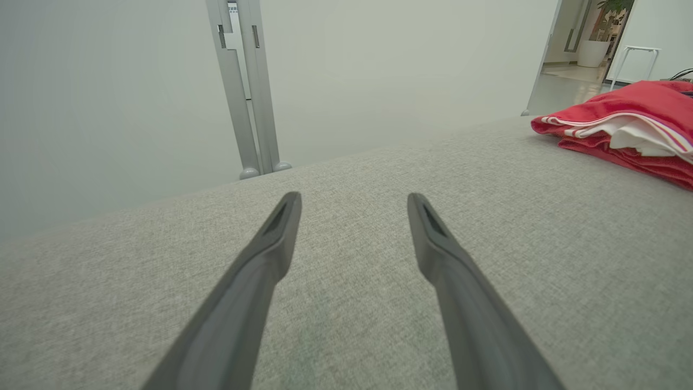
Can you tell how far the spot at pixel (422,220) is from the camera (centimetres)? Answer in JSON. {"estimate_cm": 8.9}
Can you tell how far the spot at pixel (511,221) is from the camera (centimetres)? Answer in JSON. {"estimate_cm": 18.4}
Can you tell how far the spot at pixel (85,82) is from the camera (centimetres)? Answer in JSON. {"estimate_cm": 38.0}
